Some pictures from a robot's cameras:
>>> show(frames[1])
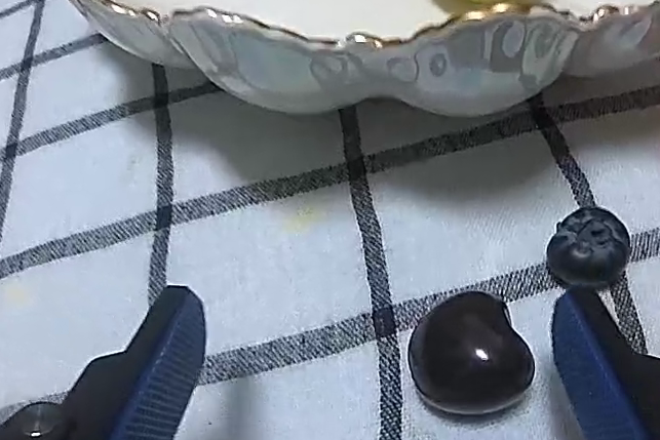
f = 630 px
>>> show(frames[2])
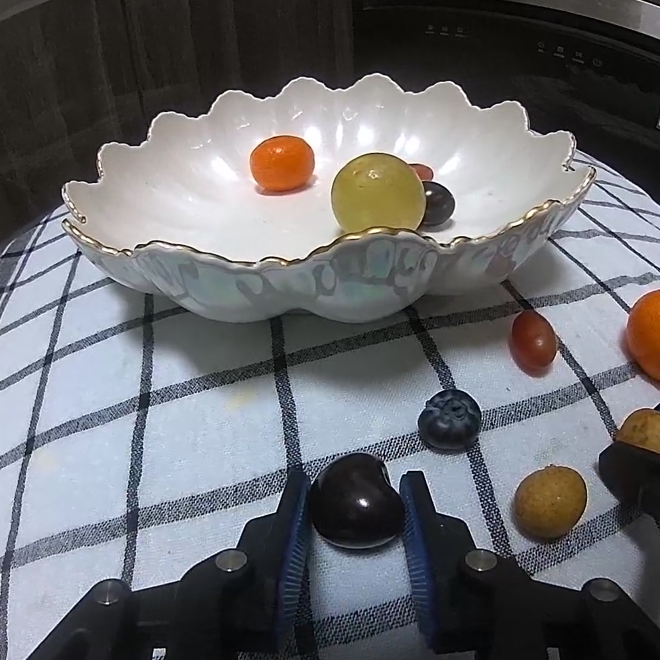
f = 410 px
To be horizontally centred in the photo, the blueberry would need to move left.
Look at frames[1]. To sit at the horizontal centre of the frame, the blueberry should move left.
